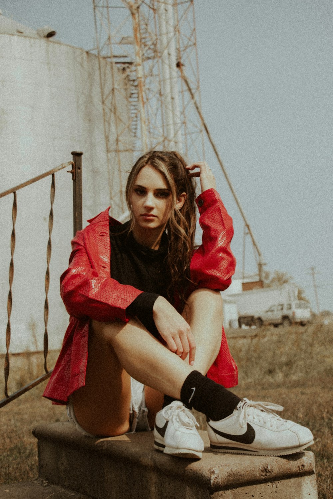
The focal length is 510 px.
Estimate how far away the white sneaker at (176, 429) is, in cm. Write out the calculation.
Edges: (179, 400), (179, 456)
True span across the line of sight ≈ 14.7 cm
Apparent span = 456 - 400 = 56 px
Distance from the camera = focal length · true span / apparent span = 510 · 14.7 / 56 = 133.9 cm
